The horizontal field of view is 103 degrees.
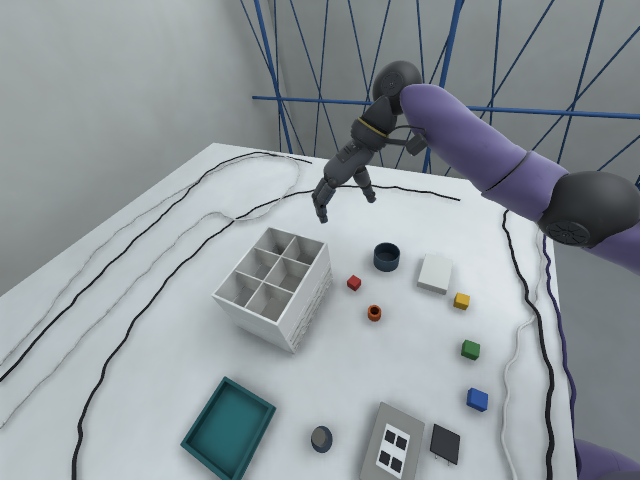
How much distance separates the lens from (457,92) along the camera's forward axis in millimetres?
1669

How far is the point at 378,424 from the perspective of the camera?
1.506 ft

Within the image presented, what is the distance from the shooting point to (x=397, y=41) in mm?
1619

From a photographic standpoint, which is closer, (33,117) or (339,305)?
(339,305)

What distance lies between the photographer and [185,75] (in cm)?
140.7

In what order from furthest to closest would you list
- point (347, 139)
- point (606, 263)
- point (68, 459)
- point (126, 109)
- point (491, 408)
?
1. point (347, 139)
2. point (606, 263)
3. point (126, 109)
4. point (68, 459)
5. point (491, 408)

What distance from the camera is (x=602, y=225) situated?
0.28 m

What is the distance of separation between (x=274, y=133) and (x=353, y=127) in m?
2.00

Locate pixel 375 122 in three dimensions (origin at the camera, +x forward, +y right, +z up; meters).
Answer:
(0.382, 0.083, 0.176)

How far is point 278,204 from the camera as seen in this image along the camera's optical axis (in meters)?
0.97

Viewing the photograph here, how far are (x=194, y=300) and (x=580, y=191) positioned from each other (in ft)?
2.67

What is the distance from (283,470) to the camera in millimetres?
456

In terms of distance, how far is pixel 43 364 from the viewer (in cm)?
65.2

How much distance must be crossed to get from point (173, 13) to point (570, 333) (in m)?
2.49

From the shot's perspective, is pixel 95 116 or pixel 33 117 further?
pixel 95 116

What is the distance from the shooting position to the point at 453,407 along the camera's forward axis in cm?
48.6

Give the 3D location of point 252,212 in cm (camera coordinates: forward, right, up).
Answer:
(95.6, -25.3, 10.3)

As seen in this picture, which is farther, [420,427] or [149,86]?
[149,86]

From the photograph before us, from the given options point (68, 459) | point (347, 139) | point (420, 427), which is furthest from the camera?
point (347, 139)

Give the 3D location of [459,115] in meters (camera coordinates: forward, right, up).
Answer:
(0.334, 0.183, 0.163)

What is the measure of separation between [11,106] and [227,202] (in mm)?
793

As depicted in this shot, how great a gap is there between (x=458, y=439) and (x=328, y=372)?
0.26m

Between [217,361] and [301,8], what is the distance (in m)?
2.17
